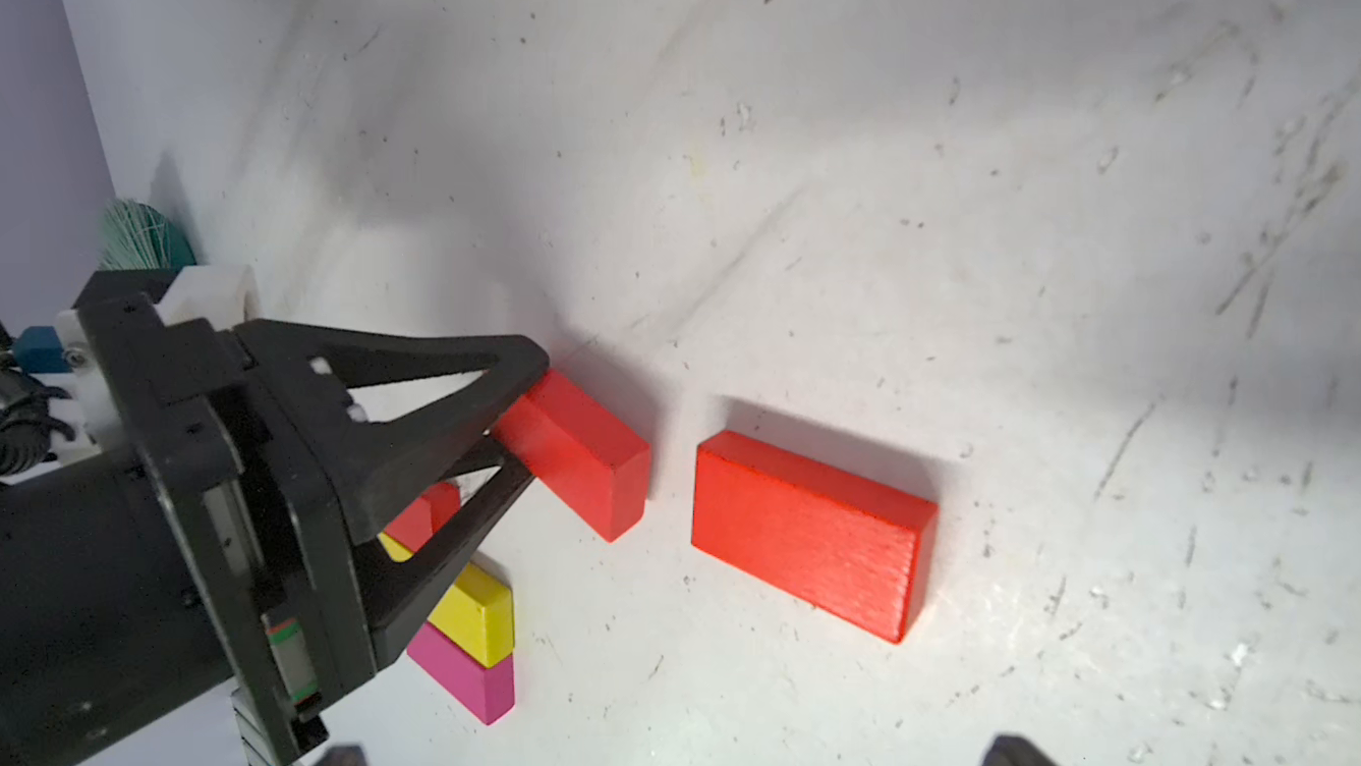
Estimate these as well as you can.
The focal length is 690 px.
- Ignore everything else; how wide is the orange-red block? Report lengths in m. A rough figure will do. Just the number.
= 0.03
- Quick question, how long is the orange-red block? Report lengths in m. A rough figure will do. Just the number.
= 0.06
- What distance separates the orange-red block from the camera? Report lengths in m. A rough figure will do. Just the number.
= 0.16
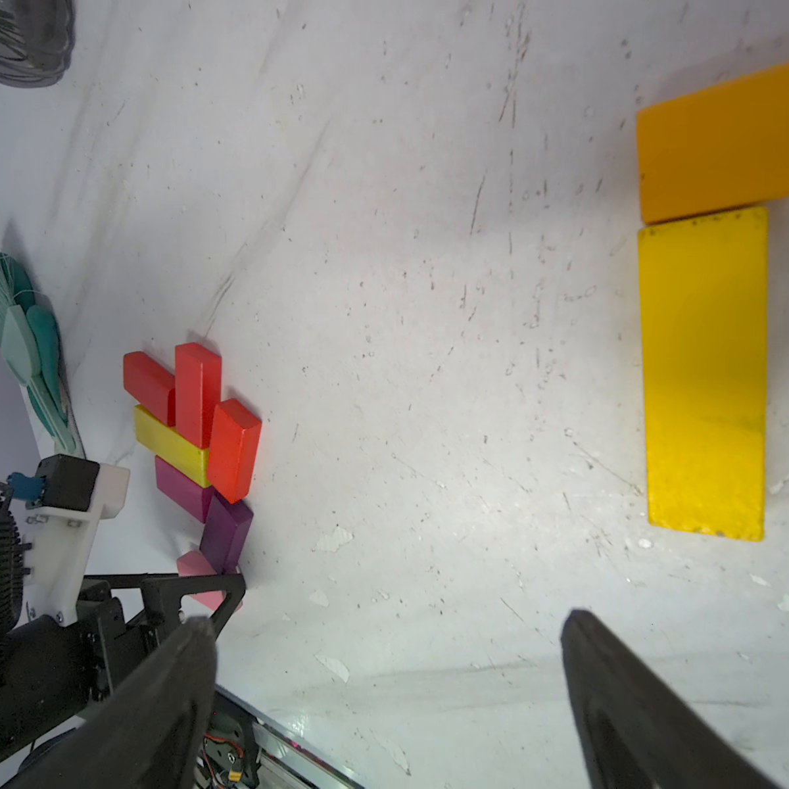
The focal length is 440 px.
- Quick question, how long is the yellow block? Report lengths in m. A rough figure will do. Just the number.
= 0.09
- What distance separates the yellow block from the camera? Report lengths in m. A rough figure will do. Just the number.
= 0.13
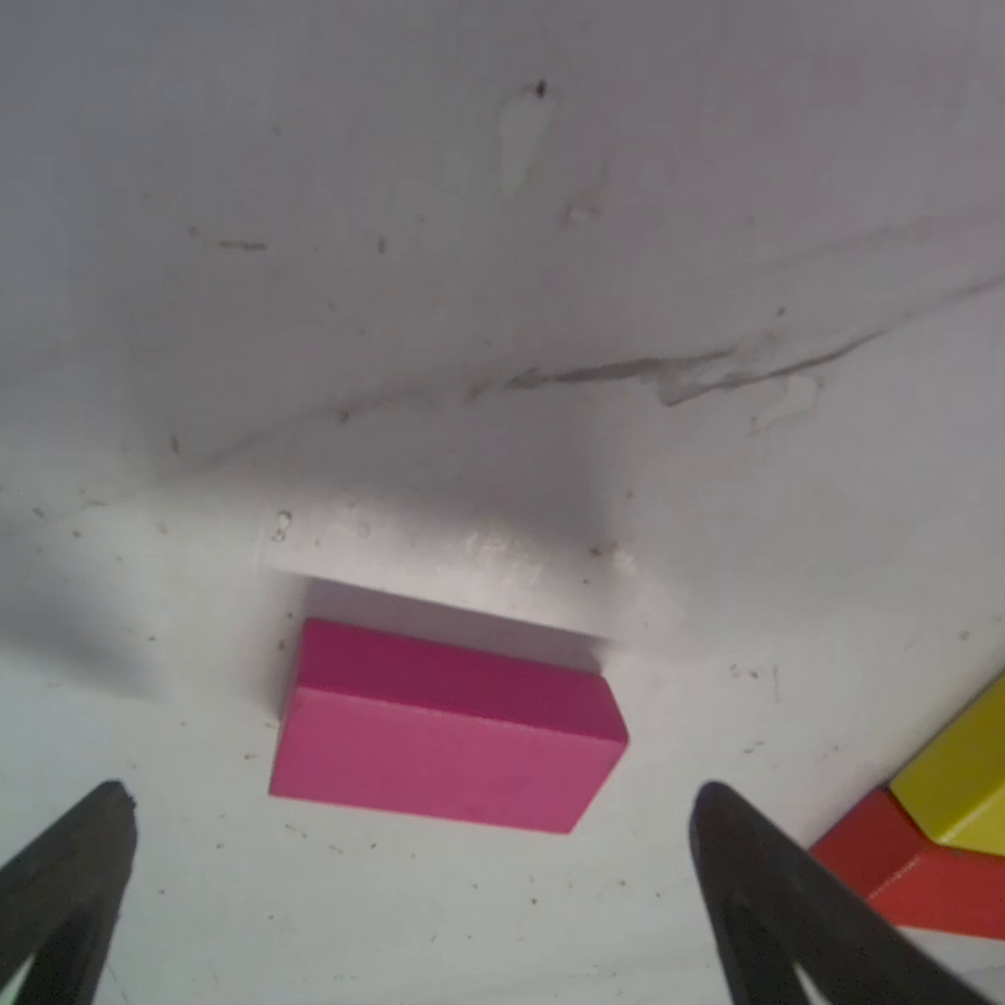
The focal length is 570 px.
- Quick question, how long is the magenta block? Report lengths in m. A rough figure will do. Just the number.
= 0.06
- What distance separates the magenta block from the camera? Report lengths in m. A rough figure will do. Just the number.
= 0.10
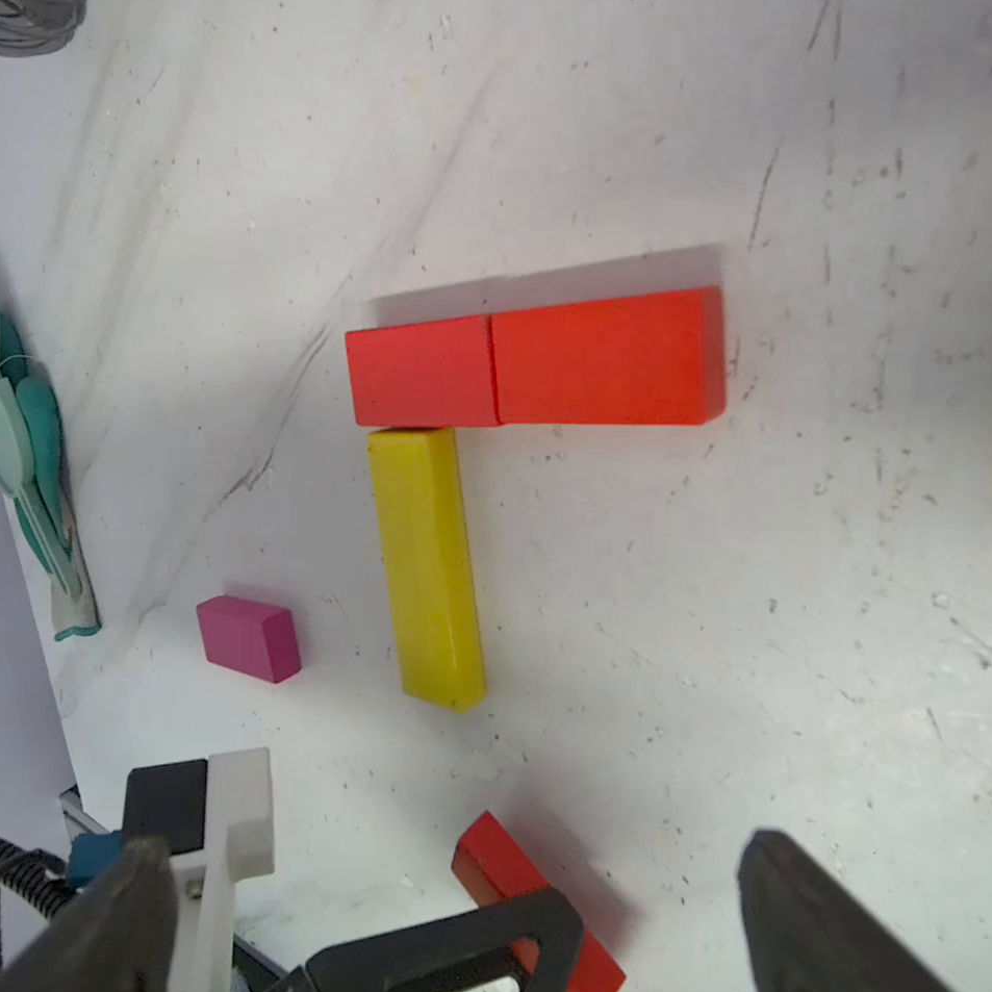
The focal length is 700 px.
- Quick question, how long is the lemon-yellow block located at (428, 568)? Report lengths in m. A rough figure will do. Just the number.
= 0.09
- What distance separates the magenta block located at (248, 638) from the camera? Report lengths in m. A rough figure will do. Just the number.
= 0.32
